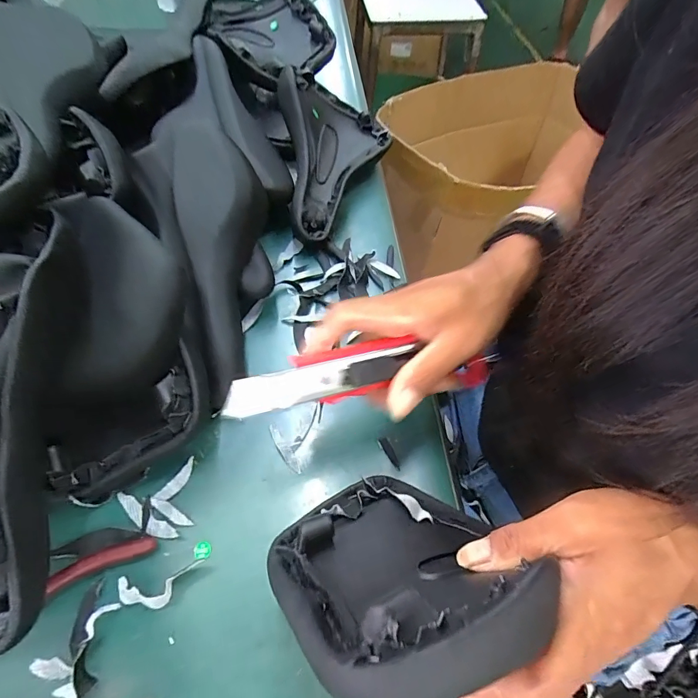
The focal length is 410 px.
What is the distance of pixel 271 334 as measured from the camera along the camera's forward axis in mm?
345

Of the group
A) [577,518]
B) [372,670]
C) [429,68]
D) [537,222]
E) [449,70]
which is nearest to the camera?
[372,670]

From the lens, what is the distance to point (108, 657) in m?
0.219

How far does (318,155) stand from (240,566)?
0.368m

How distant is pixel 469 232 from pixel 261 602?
0.859 meters

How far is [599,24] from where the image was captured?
5.729 ft

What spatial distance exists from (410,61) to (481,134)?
128.3 centimetres

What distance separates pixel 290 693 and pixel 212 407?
0.174 metres

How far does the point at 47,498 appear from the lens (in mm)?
256

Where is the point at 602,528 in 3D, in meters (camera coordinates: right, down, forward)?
(0.111, 0.078, 0.178)

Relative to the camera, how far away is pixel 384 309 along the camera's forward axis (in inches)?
9.29

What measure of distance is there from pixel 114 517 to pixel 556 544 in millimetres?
253

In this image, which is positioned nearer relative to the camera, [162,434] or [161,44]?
[162,434]

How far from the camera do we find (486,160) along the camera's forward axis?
139.8cm

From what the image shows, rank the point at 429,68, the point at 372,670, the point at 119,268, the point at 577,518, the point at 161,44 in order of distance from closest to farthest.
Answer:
the point at 372,670 < the point at 577,518 < the point at 119,268 < the point at 161,44 < the point at 429,68

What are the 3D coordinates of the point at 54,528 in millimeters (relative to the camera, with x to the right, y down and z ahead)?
(-181, 110, 249)

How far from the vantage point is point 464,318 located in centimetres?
23.5

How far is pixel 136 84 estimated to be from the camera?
0.350 metres

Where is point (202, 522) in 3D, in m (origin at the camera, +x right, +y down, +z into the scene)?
(-0.093, 0.110, 0.259)

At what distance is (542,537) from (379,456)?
123mm

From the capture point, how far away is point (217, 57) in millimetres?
434

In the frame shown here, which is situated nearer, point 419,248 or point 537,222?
point 537,222

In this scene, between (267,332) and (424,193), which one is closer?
(267,332)
